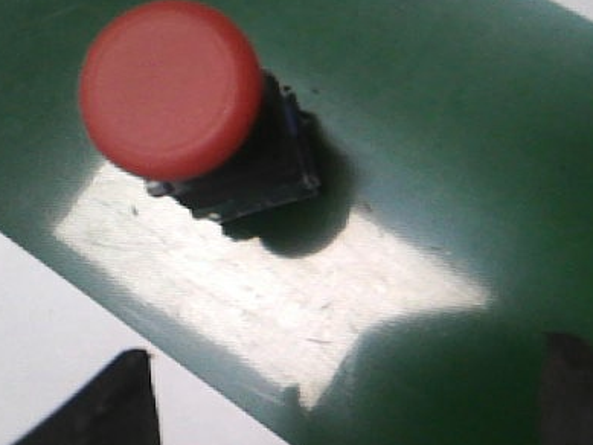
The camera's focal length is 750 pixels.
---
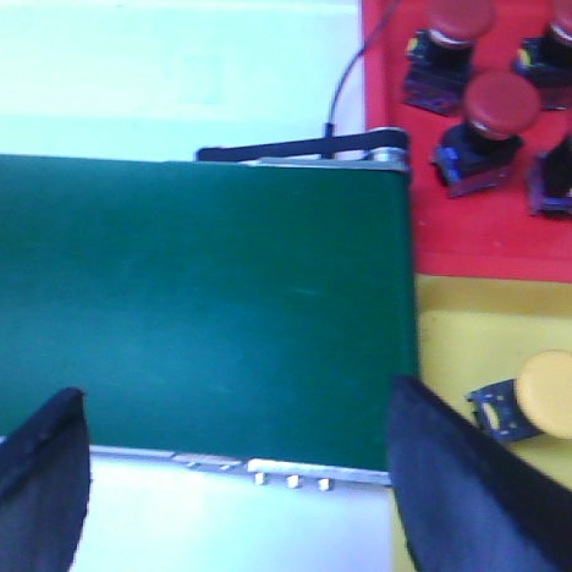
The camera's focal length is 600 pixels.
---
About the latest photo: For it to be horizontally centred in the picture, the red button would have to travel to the left.
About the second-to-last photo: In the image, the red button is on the left.
